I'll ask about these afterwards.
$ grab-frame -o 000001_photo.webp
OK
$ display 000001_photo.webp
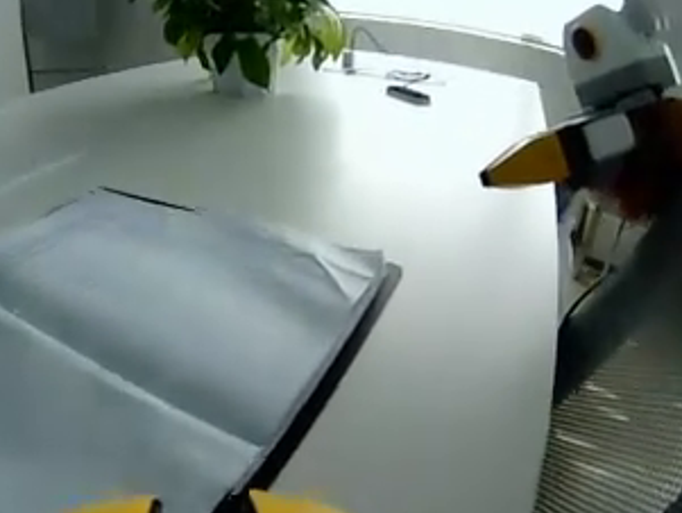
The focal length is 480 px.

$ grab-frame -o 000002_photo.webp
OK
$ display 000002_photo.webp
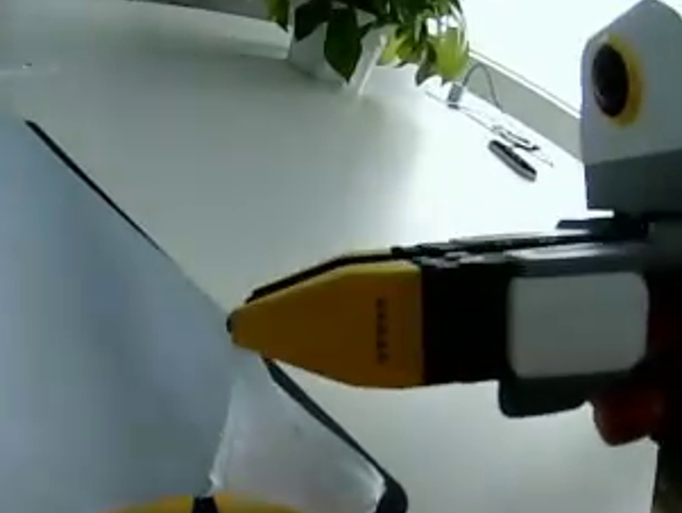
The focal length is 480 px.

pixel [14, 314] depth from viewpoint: 0.130 metres
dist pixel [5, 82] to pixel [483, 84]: 2.145 metres
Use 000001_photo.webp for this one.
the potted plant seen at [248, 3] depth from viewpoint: 0.759 metres
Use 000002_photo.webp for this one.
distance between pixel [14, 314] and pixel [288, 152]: 0.279 metres
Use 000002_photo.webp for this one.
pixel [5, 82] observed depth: 0.310 metres
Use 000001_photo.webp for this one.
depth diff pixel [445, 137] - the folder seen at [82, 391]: 0.525 metres
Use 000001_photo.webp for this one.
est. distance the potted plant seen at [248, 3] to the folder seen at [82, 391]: 0.761 metres
